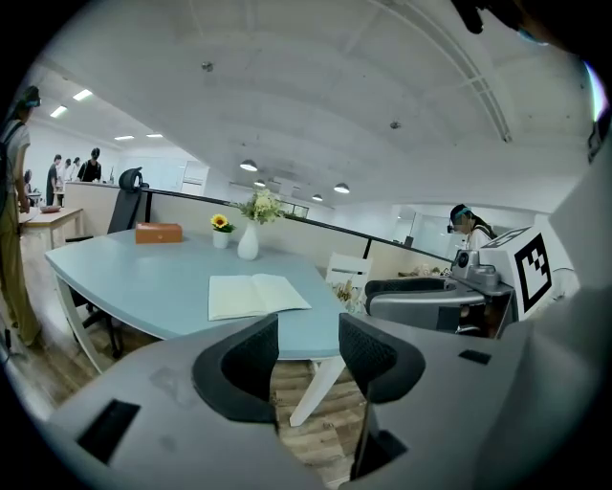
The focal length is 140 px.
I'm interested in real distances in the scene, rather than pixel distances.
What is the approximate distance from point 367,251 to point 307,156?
4.297m

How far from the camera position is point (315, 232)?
3.489ft

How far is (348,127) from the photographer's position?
3.010 m

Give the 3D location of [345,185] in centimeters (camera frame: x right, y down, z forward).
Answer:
(125.2, -200.5, 461.2)

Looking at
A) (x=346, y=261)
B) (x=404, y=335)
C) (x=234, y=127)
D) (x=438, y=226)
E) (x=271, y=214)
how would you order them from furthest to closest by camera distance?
(x=438, y=226)
(x=234, y=127)
(x=346, y=261)
(x=271, y=214)
(x=404, y=335)

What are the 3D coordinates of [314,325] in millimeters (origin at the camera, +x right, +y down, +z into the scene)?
(14, 217, 354)

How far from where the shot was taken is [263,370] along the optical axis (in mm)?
81

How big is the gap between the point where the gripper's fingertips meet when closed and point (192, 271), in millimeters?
523

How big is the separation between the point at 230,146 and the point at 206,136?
122.4cm

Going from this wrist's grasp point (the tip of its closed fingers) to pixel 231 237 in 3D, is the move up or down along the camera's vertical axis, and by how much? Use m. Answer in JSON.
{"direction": "up", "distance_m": 0.098}

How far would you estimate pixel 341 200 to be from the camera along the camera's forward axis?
5.299 m

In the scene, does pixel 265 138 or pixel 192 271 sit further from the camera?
pixel 265 138

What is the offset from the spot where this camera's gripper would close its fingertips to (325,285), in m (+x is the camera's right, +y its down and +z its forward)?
(0.067, 0.130, 0.514)

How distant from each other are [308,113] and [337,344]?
4.150 m

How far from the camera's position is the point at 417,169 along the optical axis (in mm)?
2926

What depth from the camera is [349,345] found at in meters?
0.092

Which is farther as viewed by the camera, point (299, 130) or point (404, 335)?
point (299, 130)

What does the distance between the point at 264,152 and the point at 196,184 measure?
8.560 feet

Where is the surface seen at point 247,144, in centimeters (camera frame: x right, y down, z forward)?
(-202.8, -328.5, 401.2)

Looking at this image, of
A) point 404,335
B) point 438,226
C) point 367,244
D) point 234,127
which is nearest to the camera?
point 404,335

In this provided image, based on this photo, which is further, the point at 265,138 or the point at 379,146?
the point at 265,138

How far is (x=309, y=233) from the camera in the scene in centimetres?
105.5

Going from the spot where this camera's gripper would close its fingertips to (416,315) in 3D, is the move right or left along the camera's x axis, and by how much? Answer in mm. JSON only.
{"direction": "right", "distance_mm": 80}

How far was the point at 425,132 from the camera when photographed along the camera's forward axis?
2.134 metres

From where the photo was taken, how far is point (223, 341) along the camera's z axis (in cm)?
6.3

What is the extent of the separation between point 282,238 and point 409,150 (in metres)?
4.316

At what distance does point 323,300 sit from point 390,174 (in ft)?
15.091
